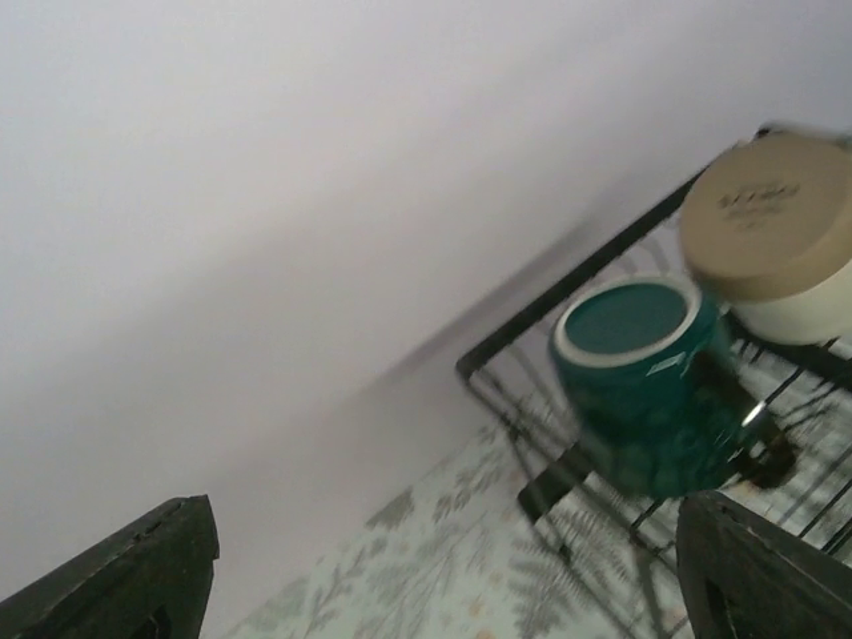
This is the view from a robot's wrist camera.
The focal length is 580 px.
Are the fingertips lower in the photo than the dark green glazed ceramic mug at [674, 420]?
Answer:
Yes
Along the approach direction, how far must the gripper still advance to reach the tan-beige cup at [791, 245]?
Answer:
Approx. 18.7 cm
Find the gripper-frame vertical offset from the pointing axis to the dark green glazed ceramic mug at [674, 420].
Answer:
7.8 cm down
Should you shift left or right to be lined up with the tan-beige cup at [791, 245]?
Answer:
Right
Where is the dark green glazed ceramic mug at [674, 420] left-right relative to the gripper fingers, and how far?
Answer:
10.5 cm to the right
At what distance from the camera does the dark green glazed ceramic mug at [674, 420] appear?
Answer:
Approx. 25.7 cm
